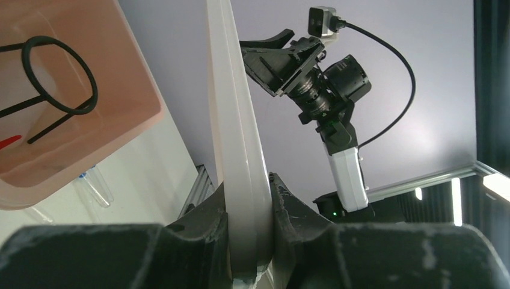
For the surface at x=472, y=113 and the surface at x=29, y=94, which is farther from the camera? The surface at x=472, y=113
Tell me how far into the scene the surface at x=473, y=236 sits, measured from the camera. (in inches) Approx. 1.3 in
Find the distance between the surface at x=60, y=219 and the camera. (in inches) Approx. 13.6 in
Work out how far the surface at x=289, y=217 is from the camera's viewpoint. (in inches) Approx. 3.2 in
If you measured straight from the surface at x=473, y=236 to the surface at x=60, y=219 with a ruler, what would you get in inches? Approx. 17.3 in
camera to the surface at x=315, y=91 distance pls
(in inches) Approx. 16.6 in
